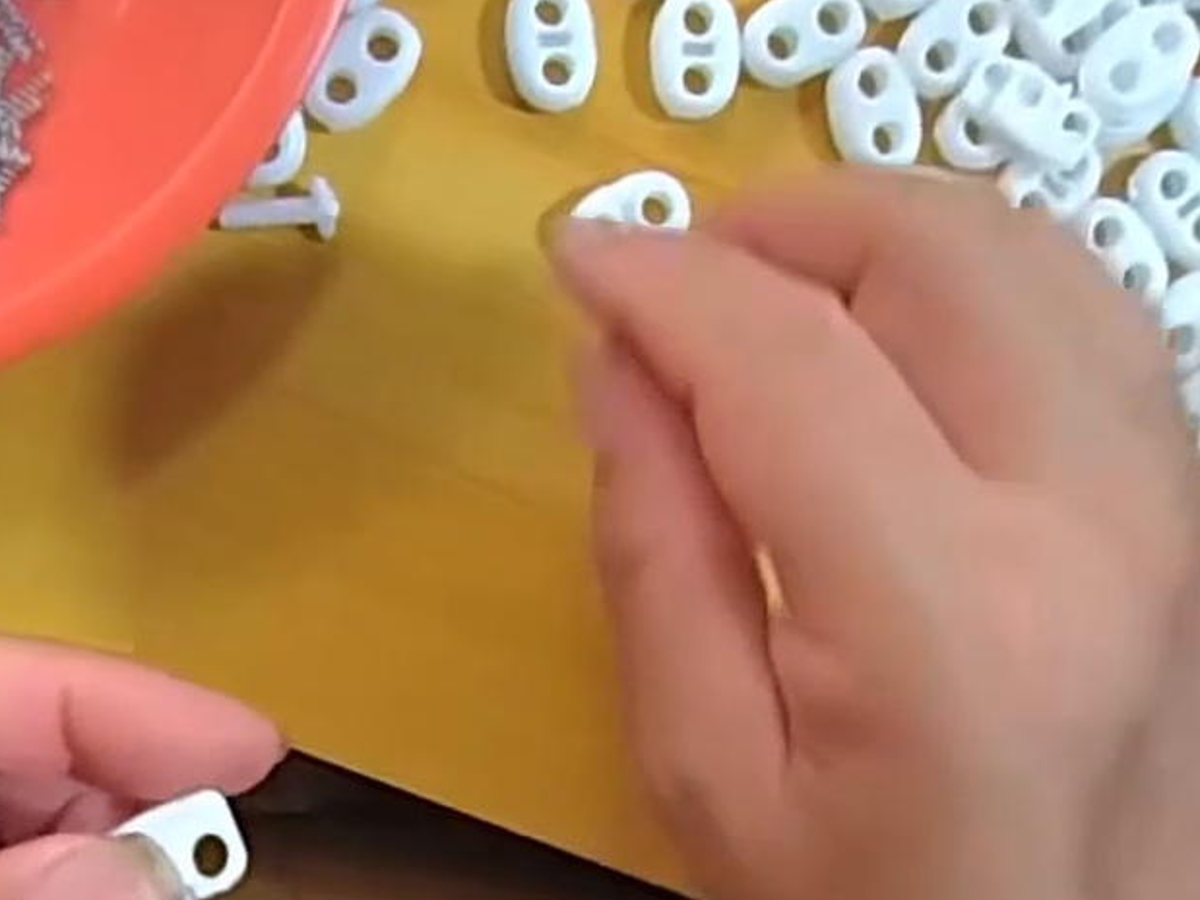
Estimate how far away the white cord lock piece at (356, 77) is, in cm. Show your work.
Opposite edges: (394, 10), (332, 132)
Physical size ≈ 2.3 cm
Size in the image = √((394 − 332)² + (132 − 10)²) = 137 px
Focal length ≈ 1420 px
Depth = focal length × physical size ÷ size in the image = 1420 × 2.3 ÷ 137 = 23.8 cm
